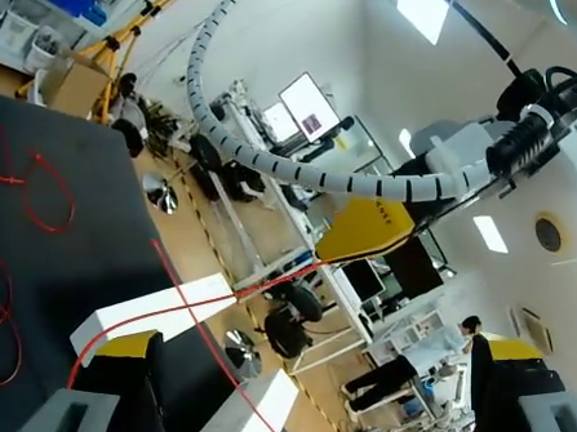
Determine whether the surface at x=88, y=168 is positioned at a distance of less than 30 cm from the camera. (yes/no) no
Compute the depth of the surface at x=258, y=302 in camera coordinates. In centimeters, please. 236.8 cm
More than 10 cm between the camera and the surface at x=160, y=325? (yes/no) yes
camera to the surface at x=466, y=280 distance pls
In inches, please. 158.6 in
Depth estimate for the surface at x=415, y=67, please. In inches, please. 102.0 in
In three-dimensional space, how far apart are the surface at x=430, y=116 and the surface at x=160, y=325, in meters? 3.668 m
